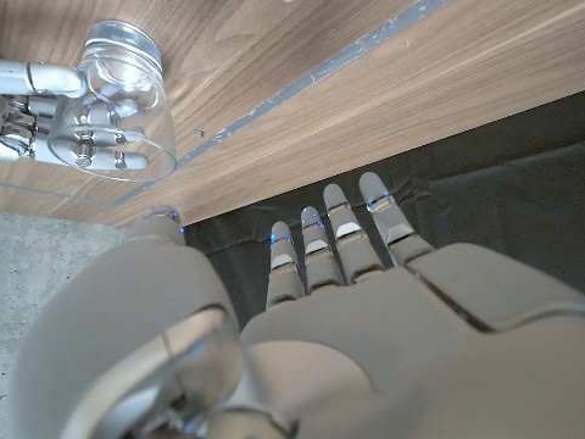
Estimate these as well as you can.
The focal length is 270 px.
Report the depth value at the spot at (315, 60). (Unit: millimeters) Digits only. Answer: 290
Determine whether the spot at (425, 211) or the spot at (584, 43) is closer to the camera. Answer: spot at (584, 43)
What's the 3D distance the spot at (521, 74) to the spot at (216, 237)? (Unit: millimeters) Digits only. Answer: 708
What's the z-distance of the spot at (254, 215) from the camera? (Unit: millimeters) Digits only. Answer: 699
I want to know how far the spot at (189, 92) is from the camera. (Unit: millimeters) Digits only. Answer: 314
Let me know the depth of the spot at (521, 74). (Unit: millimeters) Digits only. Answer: 340
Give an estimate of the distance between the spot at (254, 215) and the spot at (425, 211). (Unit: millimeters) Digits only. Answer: 409
